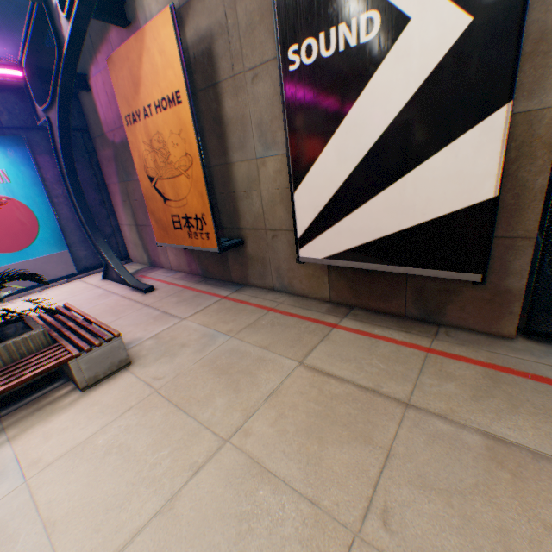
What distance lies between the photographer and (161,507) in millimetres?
2506

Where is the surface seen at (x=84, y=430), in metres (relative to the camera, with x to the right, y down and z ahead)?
(-2.39, 1.93, 3.43)

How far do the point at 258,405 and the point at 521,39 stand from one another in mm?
4597

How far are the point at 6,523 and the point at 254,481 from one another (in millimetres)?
2300

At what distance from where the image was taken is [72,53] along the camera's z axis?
5.86 m

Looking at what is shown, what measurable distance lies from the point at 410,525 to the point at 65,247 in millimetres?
11304

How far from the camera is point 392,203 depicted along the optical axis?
3609mm

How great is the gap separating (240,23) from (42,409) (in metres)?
6.98

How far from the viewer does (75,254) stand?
9734 millimetres

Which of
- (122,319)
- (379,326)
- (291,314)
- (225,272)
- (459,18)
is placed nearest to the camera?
(459,18)

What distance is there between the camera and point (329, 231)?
4.31 metres

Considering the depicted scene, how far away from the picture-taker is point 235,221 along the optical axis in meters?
6.75

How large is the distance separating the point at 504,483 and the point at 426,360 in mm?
1616

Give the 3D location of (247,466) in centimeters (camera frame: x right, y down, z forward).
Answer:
(-28, 191, 277)

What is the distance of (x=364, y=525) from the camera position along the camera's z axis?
220 cm

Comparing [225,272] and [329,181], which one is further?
[225,272]

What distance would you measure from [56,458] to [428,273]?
4.98 m

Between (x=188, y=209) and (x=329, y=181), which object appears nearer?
(x=329, y=181)

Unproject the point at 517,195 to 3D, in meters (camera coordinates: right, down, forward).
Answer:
(3.05, -1.02, 3.49)

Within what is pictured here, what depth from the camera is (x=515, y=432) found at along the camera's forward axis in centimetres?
276

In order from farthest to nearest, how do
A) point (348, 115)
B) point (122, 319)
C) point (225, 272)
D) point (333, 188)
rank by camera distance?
point (225, 272) → point (122, 319) → point (333, 188) → point (348, 115)

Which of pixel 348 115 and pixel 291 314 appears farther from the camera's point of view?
pixel 291 314

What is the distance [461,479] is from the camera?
7.94 ft
